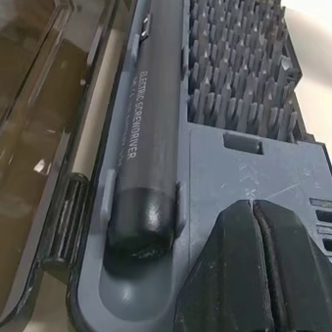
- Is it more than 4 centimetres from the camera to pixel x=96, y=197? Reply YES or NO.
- YES.
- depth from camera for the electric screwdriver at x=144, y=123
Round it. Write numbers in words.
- Twelve centimetres.
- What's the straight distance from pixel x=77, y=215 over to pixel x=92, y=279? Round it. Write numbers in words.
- Two centimetres.
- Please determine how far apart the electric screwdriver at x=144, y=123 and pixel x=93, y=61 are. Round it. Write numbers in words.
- Six centimetres.
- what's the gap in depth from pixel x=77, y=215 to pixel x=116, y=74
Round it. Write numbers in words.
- Four centimetres.
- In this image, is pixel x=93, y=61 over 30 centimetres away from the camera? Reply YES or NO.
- NO.
